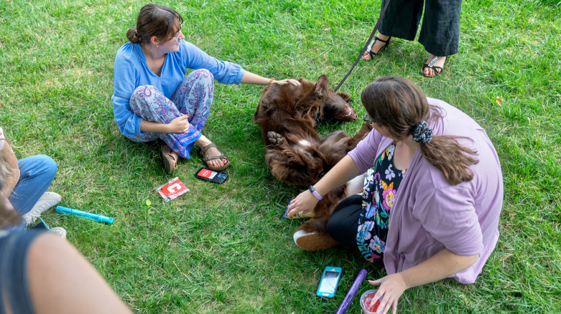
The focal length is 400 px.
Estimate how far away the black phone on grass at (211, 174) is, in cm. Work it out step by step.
Edges: (195, 172), (226, 179)
Physical size ≈ 24.8 cm
Apparent size = √((226 − 195)² + (179 − 172)²) = 32 px
Depth = focal length × physical size / apparent size = 400 × 24.8 / 32 = 310.0 cm
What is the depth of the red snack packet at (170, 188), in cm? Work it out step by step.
Edges: (161, 196), (183, 183)
Physical size ≈ 20.1 cm
Apparent size = √((183 − 161)² + (196 − 183)²) = 26 px
Depth = focal length × physical size / apparent size = 400 × 20.1 / 26 = 309.2 cm
